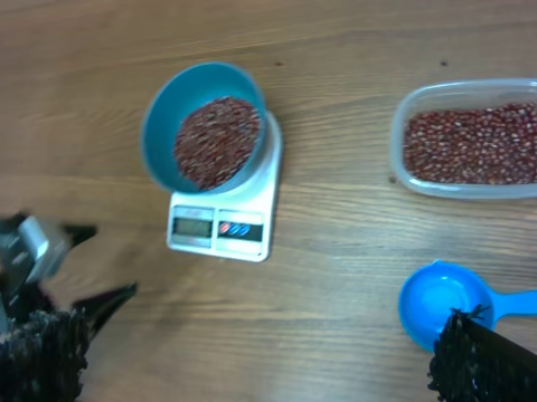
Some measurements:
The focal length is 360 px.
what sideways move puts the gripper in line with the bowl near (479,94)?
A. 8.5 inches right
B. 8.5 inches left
A
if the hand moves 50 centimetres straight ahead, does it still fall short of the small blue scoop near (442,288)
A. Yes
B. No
B
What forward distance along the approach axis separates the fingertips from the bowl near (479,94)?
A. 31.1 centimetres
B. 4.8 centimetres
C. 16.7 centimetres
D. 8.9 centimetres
A
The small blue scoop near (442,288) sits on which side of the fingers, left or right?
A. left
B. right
B
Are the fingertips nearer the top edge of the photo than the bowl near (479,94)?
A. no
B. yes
A
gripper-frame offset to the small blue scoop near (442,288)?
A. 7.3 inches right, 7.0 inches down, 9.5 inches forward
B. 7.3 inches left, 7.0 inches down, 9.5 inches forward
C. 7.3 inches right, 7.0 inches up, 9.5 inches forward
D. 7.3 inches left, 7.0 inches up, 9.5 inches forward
A
